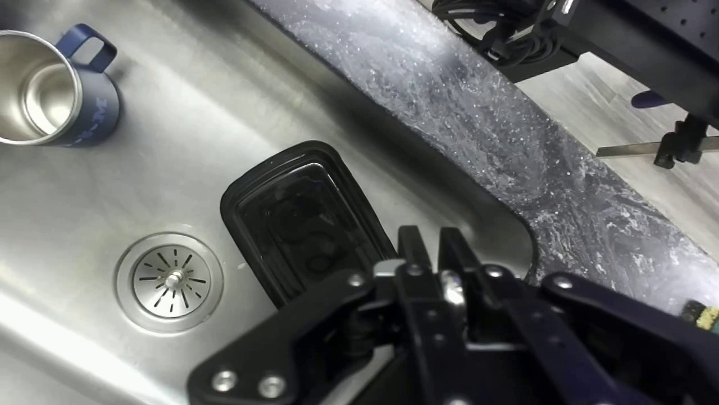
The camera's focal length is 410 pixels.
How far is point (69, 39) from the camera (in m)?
0.36
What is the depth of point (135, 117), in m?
0.46
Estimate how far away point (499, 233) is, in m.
0.45
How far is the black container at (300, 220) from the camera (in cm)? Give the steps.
Real size: about 15.4 cm
Edge pixels: (245, 258), (361, 190)
Size in pixels = sqrt((361 - 245)^2 + (258 - 190)^2) = 134 px
Distance = focal length * real size / size in pixels = 410 * 15.4 / 134 = 47.1 cm
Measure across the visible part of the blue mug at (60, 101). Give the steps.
Real size: about 9.2 cm
Edge pixels: (60, 40), (60, 145)
Size in pixels = 145 - 40 = 105 px
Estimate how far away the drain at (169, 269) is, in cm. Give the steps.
Real size: about 11.6 cm
Edge pixels: (169, 233), (169, 331)
Size in pixels = 331 - 233 = 98 px
Distance = focal length * real size / size in pixels = 410 * 11.6 / 98 = 48.5 cm
